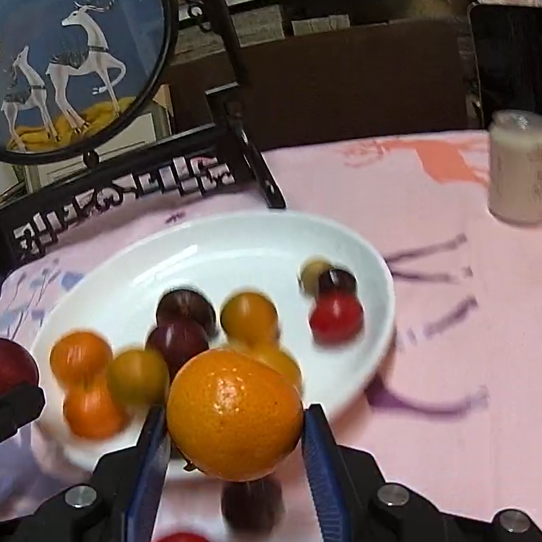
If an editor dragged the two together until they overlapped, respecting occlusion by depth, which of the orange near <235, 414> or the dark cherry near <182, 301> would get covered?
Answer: the dark cherry
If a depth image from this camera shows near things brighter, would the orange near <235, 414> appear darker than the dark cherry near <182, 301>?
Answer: no
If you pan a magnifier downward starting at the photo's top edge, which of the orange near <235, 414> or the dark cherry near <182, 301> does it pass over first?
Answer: the dark cherry
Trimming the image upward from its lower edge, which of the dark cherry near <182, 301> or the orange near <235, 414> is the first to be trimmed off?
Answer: the orange
